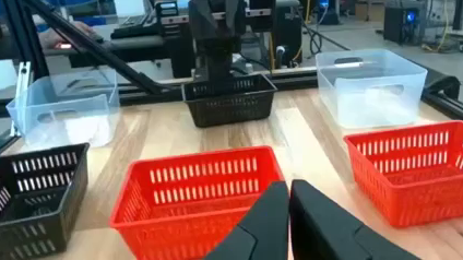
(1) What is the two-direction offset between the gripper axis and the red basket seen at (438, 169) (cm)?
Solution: Right 20.5 centimeters, then down 12.7 centimeters.
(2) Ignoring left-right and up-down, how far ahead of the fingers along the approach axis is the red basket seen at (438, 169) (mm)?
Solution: 284 millimeters.
